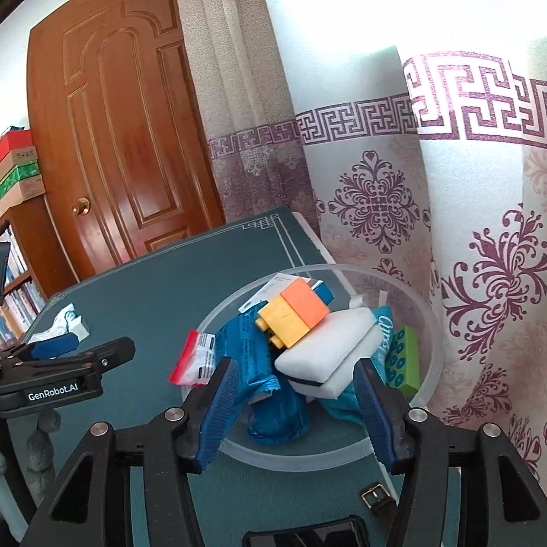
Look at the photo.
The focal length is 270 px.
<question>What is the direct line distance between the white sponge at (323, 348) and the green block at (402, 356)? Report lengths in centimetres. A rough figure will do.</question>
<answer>8</answer>
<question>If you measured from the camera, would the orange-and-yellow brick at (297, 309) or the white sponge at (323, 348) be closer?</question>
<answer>white sponge</answer>
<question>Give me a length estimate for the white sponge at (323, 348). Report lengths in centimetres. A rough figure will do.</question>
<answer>6</answer>
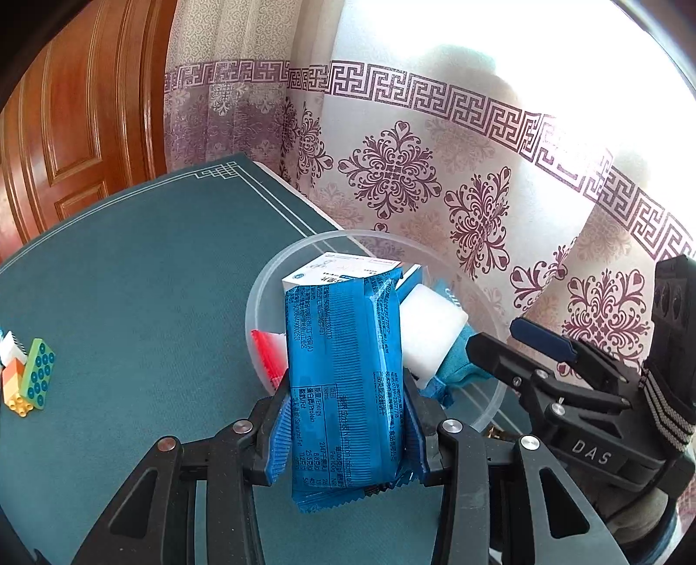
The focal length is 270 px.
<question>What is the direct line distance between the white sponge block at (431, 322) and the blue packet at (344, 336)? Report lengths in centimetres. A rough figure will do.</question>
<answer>9</answer>
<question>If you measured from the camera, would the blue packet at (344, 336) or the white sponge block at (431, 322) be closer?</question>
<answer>blue packet</answer>
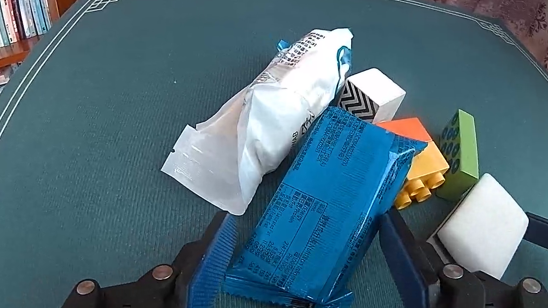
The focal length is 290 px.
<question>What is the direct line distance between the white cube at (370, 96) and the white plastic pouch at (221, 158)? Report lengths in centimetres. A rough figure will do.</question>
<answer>10</answer>
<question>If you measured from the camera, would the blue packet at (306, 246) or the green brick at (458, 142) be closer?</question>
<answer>blue packet</answer>
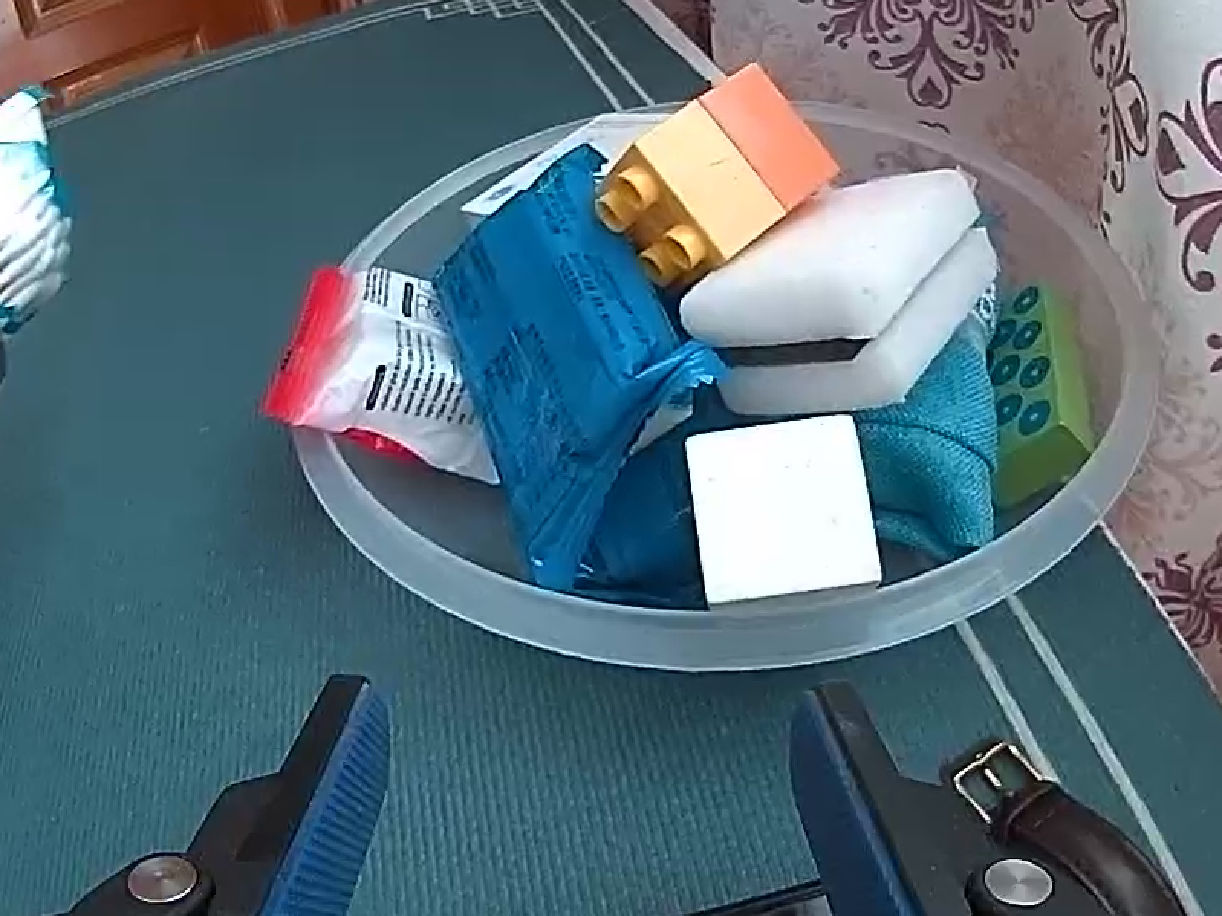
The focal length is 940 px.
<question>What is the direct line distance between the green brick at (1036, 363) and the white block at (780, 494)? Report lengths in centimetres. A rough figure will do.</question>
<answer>10</answer>
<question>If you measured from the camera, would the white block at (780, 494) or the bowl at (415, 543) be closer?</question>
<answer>white block</answer>
